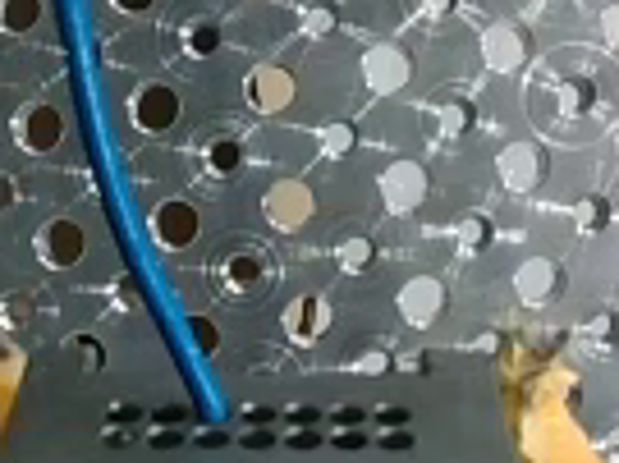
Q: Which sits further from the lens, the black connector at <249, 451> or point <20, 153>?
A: point <20, 153>
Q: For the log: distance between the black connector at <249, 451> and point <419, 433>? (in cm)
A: roughly 1.4 cm
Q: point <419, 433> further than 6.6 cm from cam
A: yes
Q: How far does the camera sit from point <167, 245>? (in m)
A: roughly 0.246 m
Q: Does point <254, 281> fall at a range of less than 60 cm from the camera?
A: yes
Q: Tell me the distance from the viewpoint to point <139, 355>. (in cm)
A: roughly 24.5 cm
